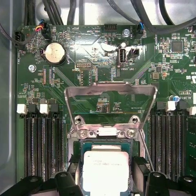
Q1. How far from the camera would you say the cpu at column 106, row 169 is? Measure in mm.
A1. Around 149 mm.

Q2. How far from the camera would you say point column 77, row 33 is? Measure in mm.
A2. Around 165 mm.

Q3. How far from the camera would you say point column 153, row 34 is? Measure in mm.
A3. Around 166 mm.

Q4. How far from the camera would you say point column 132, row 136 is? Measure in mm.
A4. Around 157 mm.

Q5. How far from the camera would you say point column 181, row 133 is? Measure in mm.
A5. Around 159 mm.

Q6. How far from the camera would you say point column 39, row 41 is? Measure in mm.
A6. Around 164 mm.

